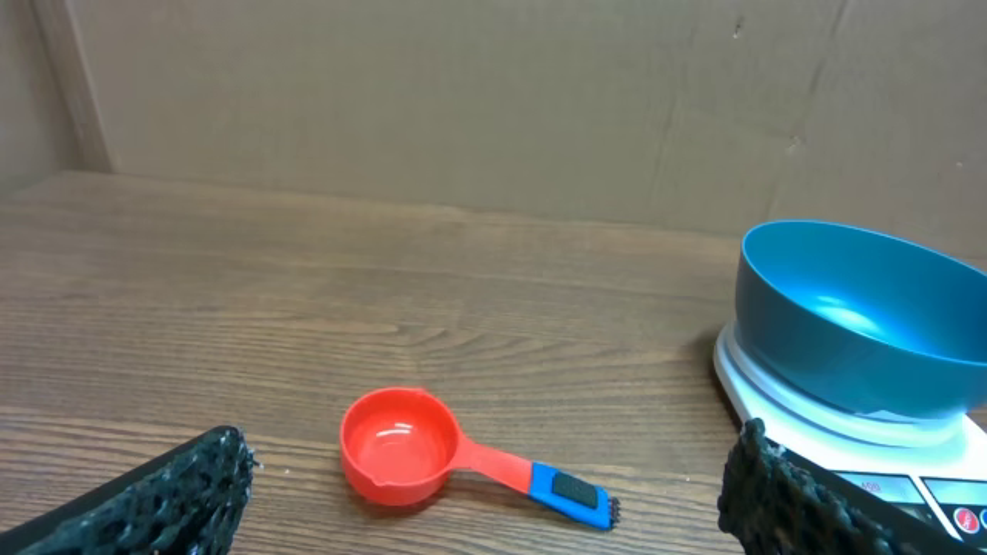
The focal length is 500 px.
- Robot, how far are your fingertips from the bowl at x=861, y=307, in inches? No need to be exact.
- Approximately 16 in
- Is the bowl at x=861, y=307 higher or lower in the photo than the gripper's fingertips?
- Higher
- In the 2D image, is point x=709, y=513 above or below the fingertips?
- Below
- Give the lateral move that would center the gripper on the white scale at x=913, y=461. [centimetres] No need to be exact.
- Right: 25 cm
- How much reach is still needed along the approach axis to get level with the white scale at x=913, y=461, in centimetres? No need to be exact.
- Approximately 14 cm
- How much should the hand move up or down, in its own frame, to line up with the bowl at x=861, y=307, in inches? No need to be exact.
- Down: 5 in
